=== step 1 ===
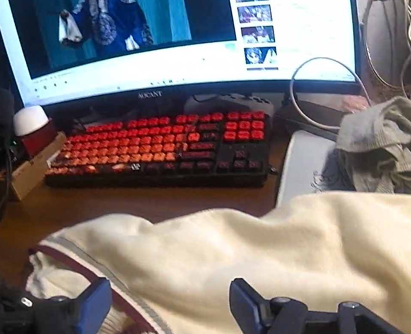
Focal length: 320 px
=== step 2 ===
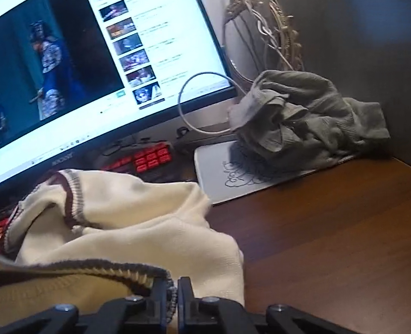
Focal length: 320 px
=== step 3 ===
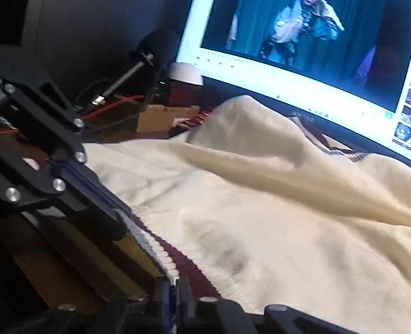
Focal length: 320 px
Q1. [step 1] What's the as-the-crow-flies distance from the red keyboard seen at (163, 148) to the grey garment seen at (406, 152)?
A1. 31.7 cm

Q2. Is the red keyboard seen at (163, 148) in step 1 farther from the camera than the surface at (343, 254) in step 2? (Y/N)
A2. Y

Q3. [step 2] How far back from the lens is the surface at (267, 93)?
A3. 36.3 cm

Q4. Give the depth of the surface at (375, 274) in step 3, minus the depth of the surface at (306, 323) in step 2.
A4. 16.9 cm

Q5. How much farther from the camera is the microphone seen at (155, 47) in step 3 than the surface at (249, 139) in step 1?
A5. 11.9 cm

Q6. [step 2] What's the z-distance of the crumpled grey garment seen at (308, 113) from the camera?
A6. 38.0 cm

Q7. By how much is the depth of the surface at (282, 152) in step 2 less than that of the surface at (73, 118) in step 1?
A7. 23.3 cm

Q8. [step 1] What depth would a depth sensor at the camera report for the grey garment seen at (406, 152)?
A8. 26.1 cm

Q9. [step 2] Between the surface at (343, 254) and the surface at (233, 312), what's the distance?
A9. 17.6 cm

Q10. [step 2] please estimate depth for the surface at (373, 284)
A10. 18.9 cm

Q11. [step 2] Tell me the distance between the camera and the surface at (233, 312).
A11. 8.6 cm

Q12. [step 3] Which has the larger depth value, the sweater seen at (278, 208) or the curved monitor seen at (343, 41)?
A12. the curved monitor

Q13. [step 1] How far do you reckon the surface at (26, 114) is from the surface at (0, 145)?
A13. 7.6 cm

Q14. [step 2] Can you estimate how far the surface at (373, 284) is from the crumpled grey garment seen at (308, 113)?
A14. 24.0 cm

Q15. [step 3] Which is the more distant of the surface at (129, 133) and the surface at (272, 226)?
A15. the surface at (129, 133)

